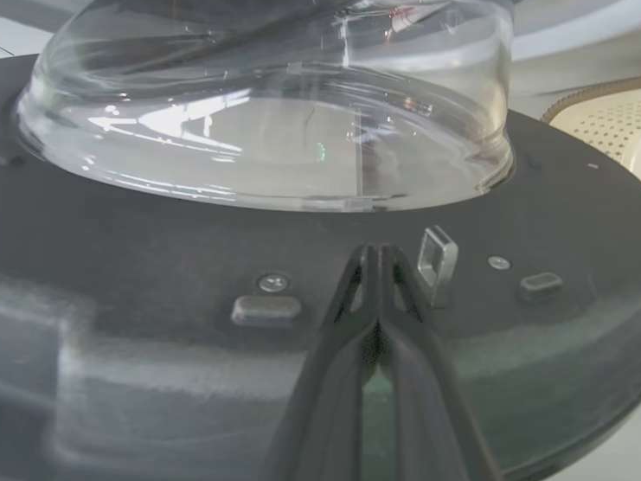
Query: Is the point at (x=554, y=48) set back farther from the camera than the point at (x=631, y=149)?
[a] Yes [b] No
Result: [b] No
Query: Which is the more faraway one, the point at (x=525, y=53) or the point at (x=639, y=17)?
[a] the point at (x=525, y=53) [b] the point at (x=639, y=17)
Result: [a] the point at (x=525, y=53)
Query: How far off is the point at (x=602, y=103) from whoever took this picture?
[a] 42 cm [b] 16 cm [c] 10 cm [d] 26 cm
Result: [a] 42 cm
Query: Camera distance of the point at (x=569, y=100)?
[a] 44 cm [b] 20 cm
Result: [a] 44 cm
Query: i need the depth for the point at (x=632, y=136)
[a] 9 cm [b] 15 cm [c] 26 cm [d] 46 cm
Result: [d] 46 cm
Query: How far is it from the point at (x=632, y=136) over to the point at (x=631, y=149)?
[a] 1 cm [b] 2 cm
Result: [b] 2 cm
